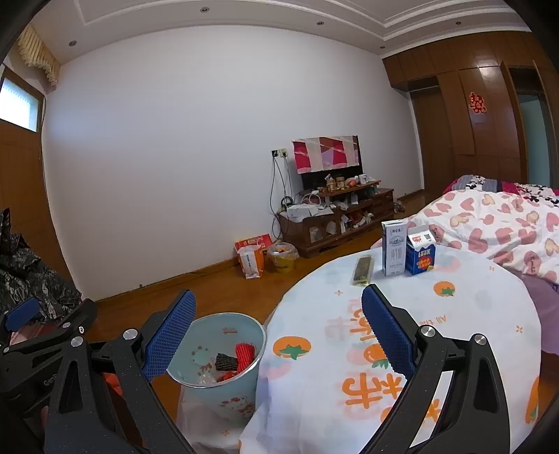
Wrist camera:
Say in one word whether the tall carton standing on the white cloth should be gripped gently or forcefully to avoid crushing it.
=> Gently
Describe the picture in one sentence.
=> Two black grippers with blue pads reach into a room with a white cloth-covered surface holding a few packages, a pale round tub beside it, and a dark wooden cabinet by the far wall.
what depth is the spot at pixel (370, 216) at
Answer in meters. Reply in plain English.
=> The camera is separated from the spot at pixel (370, 216) by 2.38 metres.
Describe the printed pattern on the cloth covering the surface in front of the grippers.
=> The white cloth is printed with orange fruit shapes with green leaves and orange character-like markings.
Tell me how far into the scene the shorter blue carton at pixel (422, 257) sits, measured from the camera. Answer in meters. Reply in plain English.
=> Seen from the camera, the shorter blue carton at pixel (422, 257) lies at a depth of 0.43 metres.
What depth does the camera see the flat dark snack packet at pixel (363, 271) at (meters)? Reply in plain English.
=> The range from the camera to the flat dark snack packet at pixel (363, 271) is 0.50 metres.
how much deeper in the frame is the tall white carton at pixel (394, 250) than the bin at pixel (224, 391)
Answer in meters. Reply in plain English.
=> The depth gap between the bin at pixel (224, 391) and the farther tall white carton at pixel (394, 250) is 0.18 metres.
